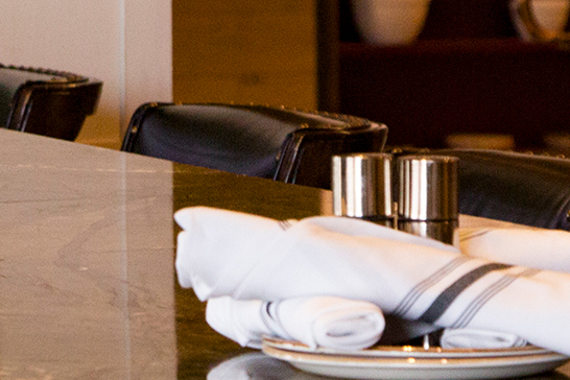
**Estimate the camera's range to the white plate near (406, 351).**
Looks like 1.41 m.

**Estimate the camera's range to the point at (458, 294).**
Looks like 1.43 m.

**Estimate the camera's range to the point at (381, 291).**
Looks like 1.43 m.

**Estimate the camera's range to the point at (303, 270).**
Looks like 1.44 m.

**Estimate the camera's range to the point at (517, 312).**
Looks like 1.41 m.

